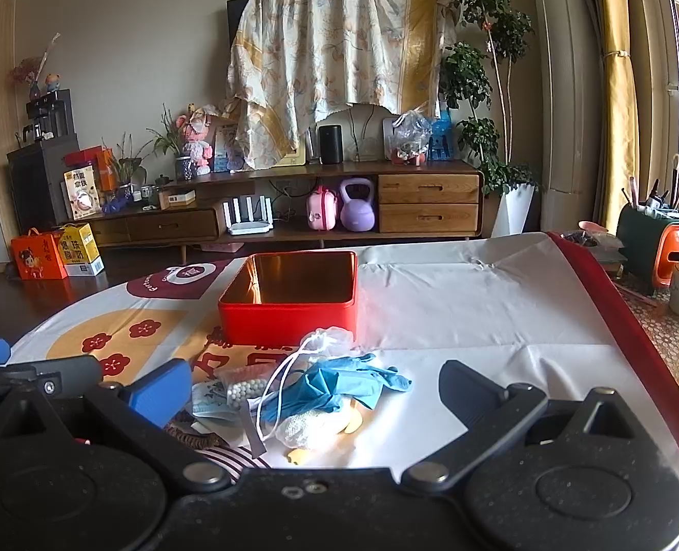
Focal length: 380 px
- Any idea how far the yellow toy at pixel (321, 429) is from the blue glove at pixel (341, 386) in meters?
- 0.04 m
- Any idea how far point (396, 203) is from point (372, 207) in meters?
- 0.13 m
- Any idea how far point (61, 156) is from point (50, 314) in meters?
- 1.08 m
- Any idea how far point (206, 66) is from point (383, 13) in meters?
- 1.02 m
